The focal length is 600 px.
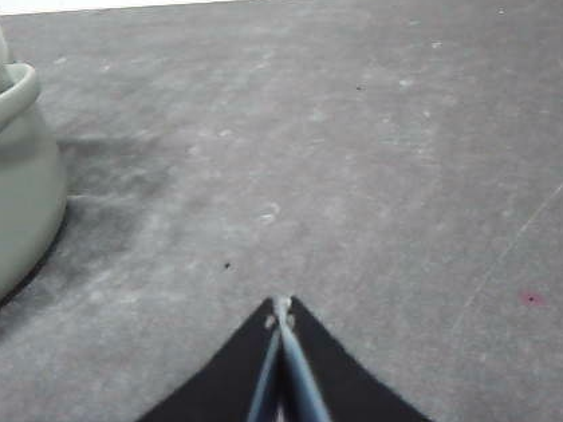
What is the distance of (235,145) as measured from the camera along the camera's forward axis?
0.457m

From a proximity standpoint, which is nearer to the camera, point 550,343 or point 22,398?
point 550,343

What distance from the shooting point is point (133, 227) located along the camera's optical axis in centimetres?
38.7

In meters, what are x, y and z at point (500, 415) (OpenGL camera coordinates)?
(0.086, -0.080, -0.239)

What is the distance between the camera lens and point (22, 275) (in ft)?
1.095

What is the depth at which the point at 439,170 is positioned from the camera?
38.5 centimetres

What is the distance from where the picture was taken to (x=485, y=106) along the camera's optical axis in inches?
17.51

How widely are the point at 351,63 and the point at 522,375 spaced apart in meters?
0.367

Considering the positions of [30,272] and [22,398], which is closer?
[22,398]

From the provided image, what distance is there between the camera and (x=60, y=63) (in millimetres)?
681

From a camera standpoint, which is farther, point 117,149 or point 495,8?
point 495,8

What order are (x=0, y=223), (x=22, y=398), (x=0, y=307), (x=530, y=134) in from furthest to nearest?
(x=530, y=134) → (x=0, y=307) → (x=0, y=223) → (x=22, y=398)

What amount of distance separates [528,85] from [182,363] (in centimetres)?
33.9

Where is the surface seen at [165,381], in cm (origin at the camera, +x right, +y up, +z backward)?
(-5.3, -7.8, -27.9)

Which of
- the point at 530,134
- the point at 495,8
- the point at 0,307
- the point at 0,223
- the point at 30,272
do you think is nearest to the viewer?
the point at 0,223

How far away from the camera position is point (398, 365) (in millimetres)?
266

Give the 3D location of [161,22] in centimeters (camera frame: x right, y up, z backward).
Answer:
(-15.2, 24.0, -76.1)

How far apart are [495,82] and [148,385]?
0.351 m

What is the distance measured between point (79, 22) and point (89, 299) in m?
0.600

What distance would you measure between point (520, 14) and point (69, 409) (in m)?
0.534

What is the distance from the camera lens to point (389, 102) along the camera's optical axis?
47.7cm

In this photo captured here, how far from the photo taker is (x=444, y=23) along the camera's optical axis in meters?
0.600

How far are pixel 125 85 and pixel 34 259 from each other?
0.300m
